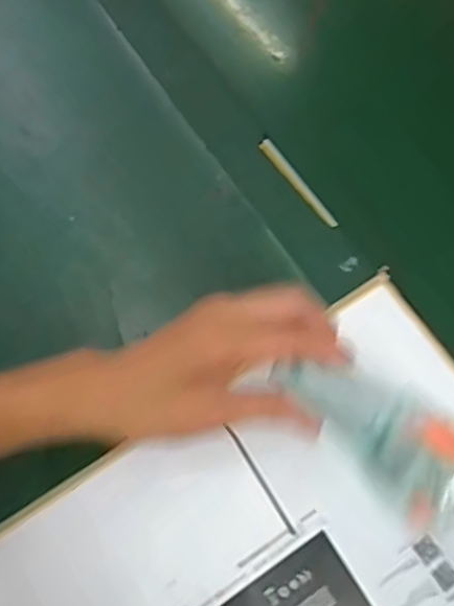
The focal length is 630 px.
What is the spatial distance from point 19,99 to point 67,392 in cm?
33.1

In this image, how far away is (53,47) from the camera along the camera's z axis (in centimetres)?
59.2

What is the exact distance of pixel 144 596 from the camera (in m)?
0.430

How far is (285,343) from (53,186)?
28.5cm

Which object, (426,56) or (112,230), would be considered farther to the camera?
(426,56)

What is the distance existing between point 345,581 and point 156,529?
12.6cm

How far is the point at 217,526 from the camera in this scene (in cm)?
43.9

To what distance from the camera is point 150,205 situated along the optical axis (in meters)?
0.527

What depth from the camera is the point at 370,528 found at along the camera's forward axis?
1.419 feet

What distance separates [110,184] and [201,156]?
0.272 feet

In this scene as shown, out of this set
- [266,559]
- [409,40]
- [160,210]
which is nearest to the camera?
[266,559]

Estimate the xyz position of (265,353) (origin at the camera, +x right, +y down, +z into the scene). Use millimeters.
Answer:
(21, 27, 355)

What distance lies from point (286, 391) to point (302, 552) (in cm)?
13.1

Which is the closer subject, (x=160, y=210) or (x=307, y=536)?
(x=307, y=536)

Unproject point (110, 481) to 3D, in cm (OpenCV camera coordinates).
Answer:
(-8.0, 12.0, 45.1)

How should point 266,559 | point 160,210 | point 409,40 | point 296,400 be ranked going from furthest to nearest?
point 409,40
point 160,210
point 266,559
point 296,400

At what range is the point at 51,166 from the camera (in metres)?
0.545

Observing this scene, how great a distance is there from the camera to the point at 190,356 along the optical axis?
0.349 meters

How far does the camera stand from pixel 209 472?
448mm

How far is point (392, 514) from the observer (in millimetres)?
434

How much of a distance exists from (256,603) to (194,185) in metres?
0.310

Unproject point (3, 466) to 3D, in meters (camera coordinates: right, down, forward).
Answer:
(-0.158, 0.113, 0.466)

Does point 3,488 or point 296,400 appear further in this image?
point 3,488
